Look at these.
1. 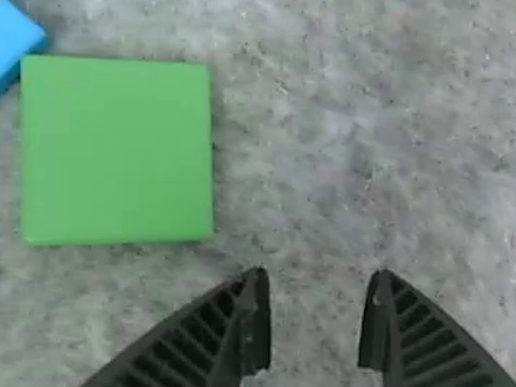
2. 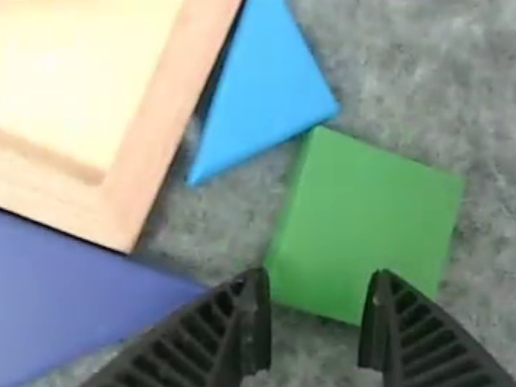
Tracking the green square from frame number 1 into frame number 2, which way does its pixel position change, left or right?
right
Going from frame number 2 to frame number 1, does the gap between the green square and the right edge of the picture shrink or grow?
grow
